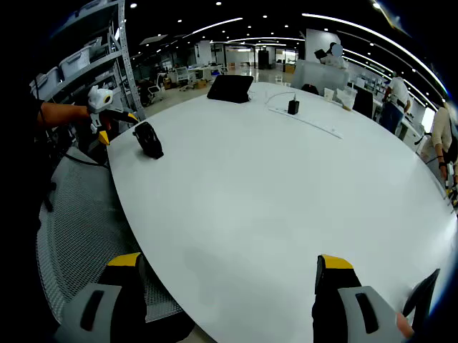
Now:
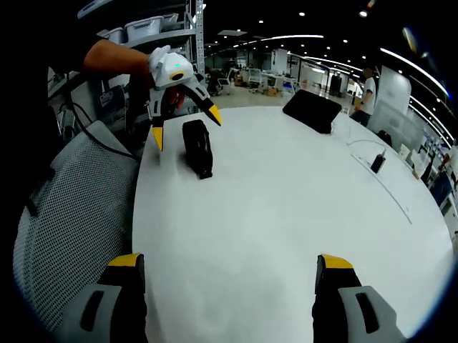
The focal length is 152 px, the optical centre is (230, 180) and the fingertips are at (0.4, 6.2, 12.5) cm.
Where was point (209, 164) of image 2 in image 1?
[160, 148]
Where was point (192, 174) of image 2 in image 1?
[149, 159]
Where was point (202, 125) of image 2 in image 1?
[147, 124]
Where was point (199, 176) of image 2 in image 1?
[154, 158]
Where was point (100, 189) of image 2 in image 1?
[89, 187]
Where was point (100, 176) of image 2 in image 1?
[86, 180]
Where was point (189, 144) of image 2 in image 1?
[142, 140]
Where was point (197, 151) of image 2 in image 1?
[148, 142]
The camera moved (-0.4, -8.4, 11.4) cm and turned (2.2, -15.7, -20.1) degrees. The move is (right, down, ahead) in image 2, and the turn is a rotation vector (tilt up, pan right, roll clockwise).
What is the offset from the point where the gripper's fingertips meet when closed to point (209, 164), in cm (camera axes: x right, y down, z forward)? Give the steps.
In image 1: (160, 148)
Lens distortion: too large to triangulate
Depth ~ 27.4 cm
Right of the camera = (x - centre x) * depth / focal length = (209 - 230) * 27.4 / 152 = -3.8 cm
Down from the camera = (y - centre y) * depth / focal length = (164 - 180) * 27.4 / 152 = -2.9 cm
From the fingertips = (right, down, depth) - fingertips = (-3.8, -2.9, 27.4) - (0.4, 6.2, 12.5) = (-4.2, -9.1, 14.9) cm
Would closing now pinch that exact spot? no
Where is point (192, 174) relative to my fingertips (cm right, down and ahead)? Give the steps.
In image 1: (149, 159)
Lens distortion: too large to triangulate
Depth ~ 26.8 cm
Right of the camera ~ -6.9 cm
Down from the camera ~ -1.0 cm
From the fingertips = (right, down, depth) - fingertips = (-6.9, -1.0, 26.8) - (0.4, 6.2, 12.5) = (-7.3, -7.2, 14.3) cm
Would closing now pinch that exact spot? no
